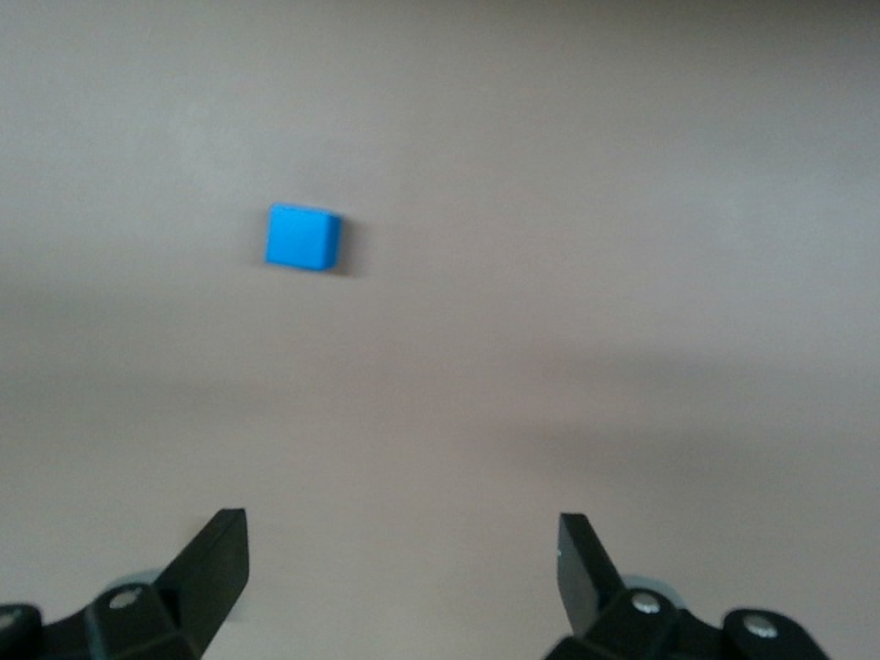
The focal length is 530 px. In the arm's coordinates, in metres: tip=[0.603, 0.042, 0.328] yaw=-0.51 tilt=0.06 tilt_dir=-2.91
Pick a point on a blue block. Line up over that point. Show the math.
Blue block: at (304, 234)
Where the gripper would land: (444, 340)
Offset right in the image ~ -0.110 m
Offset up in the image ~ 0.097 m
Image right, in the arm's axes = (cos(yaw), sin(yaw)) = (cos(-0.51), sin(-0.51)) = (0.873, -0.488)
Image up, in the arm's axes = (-sin(yaw), cos(yaw)) = (0.488, 0.873)
Move = offset right * image right + offset up * image up = -0.110 * (0.873, -0.488) + 0.097 * (0.488, 0.873) = (-0.049, 0.138) m
Target = tip + move = (0.603, 0.042) + (-0.049, 0.138) = (0.554, 0.180) m
Length of the move = sqrt((-0.049)**2 + 0.138**2) = 0.146 m
Lined up before the move (within 0.02 m)? 0.146 >= 0.02, so no
